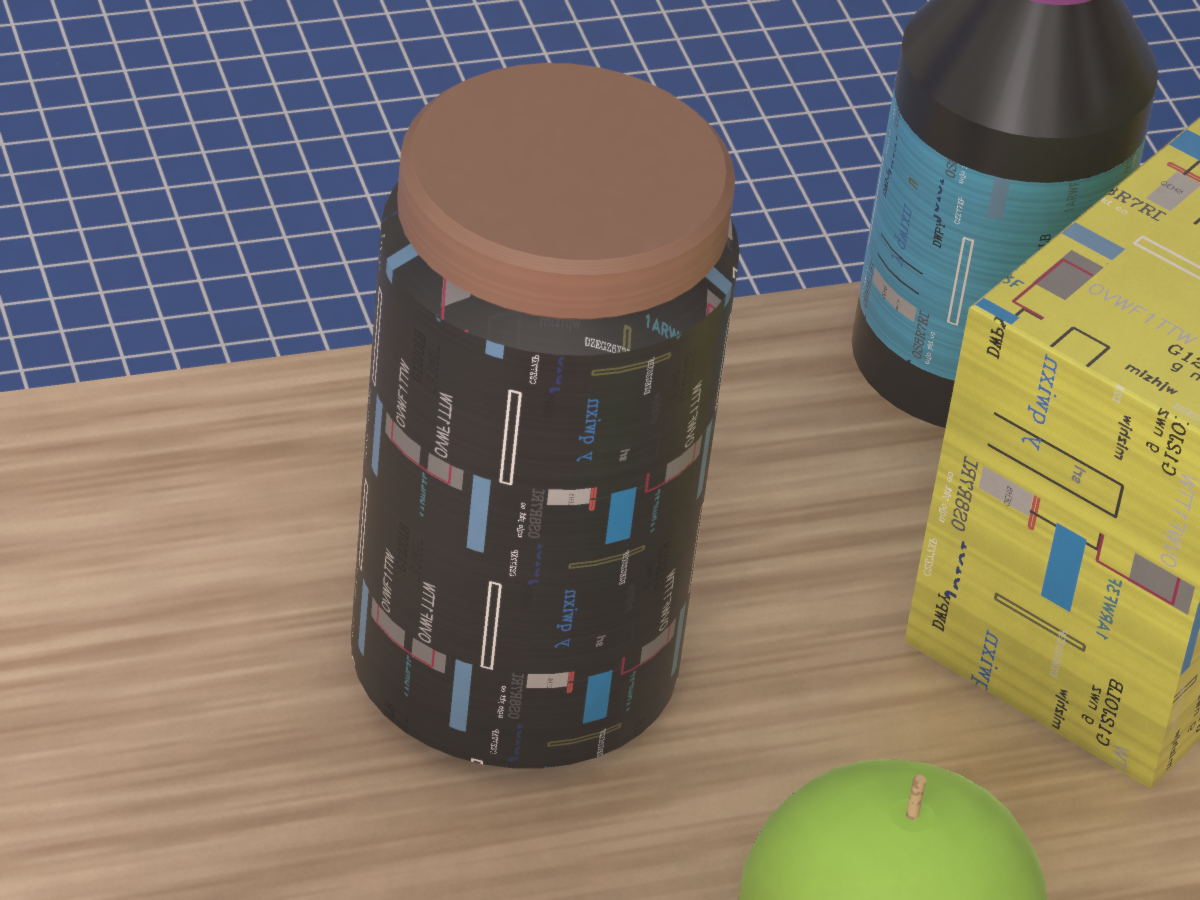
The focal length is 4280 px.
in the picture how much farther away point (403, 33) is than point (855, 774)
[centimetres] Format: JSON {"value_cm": 130.9}
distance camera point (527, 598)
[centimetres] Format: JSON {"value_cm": 87.3}
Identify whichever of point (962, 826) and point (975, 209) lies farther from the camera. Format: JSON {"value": "point (975, 209)"}
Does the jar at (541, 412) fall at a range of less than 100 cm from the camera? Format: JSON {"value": true}
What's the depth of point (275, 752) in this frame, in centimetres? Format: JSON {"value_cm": 91.2}
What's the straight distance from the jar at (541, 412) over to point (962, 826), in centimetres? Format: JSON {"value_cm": 11.6}
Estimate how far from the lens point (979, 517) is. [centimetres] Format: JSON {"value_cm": 91.8}
